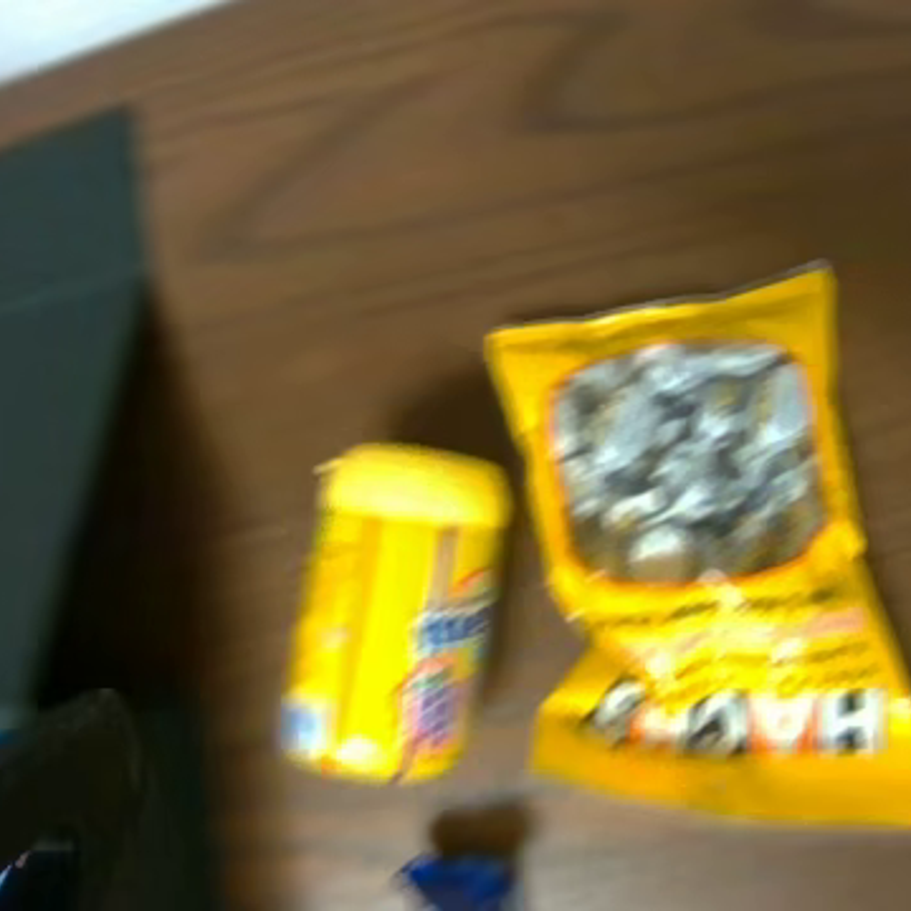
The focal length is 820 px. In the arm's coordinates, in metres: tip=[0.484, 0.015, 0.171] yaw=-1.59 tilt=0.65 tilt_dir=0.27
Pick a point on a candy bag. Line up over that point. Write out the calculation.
Candy bag: at (735, 709)
Going straight down, the gripper lands at: (625, 666)
Offset right in the picture ≈ 0.031 m
Offset up in the picture ≈ -0.011 m
Picture right, in the arm's axes = (cos(yaw), sin(yaw)) = (cos(-1.59), sin(-1.59)) = (-0.019, -1.000)
Picture up, in the arm's axes = (-sin(yaw), cos(yaw)) = (1.000, -0.019)
Move = offset right × picture right + offset up × picture up = 0.031 × (-0.019, -1.000) + (-0.011) × (1.000, -0.019) = (-0.012, -0.031) m
Goal = tip + move = (0.484, 0.015) + (-0.012, -0.031) = (0.472, -0.016) m
Distance to move = √((-0.012)² + (-0.031)²) = 0.033 m
Lined up before moving (within 0.02 m)? 0.033 ≥ 0.02, so no
